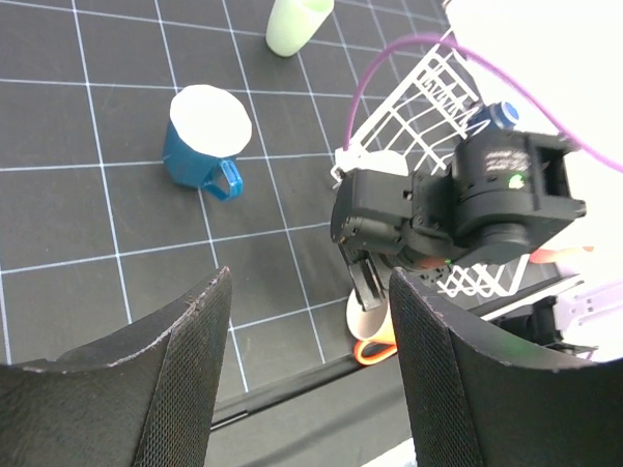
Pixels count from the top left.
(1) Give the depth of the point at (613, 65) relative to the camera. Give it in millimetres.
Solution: I'd estimate 717 mm.
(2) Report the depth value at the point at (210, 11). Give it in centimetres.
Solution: That's 61.2 cm.
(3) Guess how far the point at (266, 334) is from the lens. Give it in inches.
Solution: I'd estimate 19.3 in.
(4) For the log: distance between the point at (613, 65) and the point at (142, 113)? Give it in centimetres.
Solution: I get 80.1 cm.
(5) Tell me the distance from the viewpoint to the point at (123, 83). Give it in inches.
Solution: I'd say 20.1 in.
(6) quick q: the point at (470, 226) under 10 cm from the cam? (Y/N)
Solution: N
